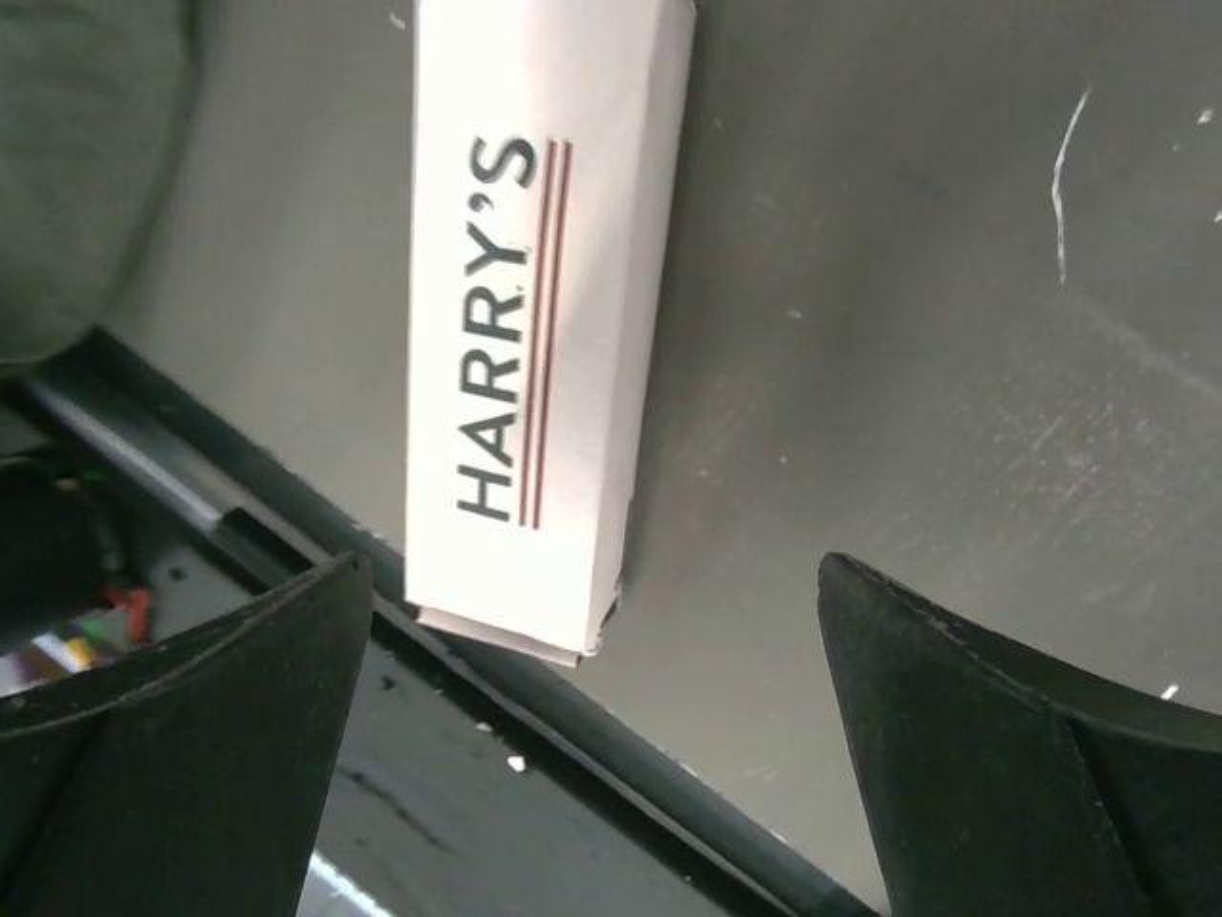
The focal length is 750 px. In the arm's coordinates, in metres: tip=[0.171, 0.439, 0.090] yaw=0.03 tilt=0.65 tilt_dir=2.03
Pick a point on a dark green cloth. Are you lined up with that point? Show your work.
Dark green cloth: pixel (77, 153)
Going straight down, the gripper lands at: (674, 464)
Gap right in the image ≈ -0.189 m
Gap up in the image ≈ 0.088 m
Image right, in the arm's axes = (cos(yaw), sin(yaw)) = (cos(0.03), sin(0.03)) = (1.000, 0.030)
Image up, in the arm's axes = (-sin(yaw), cos(yaw)) = (-0.030, 1.000)
Move = gap right · image right + gap up · image up = -0.189 · (1.000, 0.030) + 0.088 · (-0.030, 1.000) = (-0.192, 0.082) m
Target = tip + move = (0.171, 0.439) + (-0.192, 0.082) = (-0.021, 0.521) m
Distance to move = √((-0.192)² + 0.082²) = 0.209 m
Lined up (within 0.02 m)? 0.209 ≥ 0.02, so no
